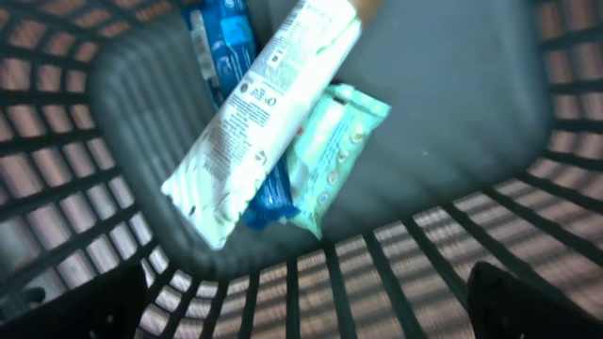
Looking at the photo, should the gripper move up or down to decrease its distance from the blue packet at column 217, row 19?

Up.

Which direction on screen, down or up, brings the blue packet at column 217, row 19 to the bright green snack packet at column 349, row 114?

Down.

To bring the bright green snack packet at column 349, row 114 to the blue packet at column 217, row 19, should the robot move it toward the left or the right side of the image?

Left.

